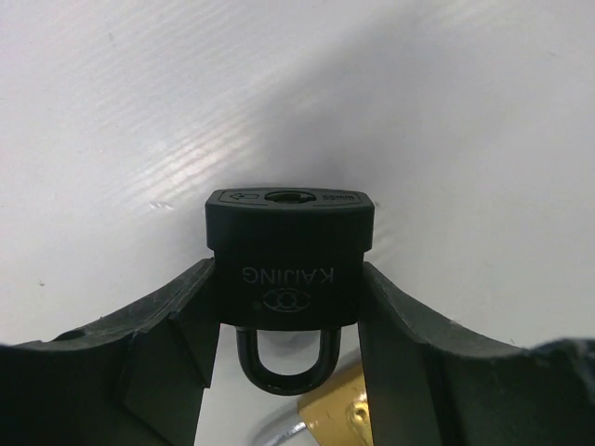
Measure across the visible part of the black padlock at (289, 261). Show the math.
Actual size ≈ 8.0 cm
Endpoints: (289, 189), (289, 394)
Apparent size = 394 - 189 = 205 px
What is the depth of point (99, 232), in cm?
15.8
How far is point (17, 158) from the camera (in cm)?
14.9
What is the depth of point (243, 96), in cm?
14.6
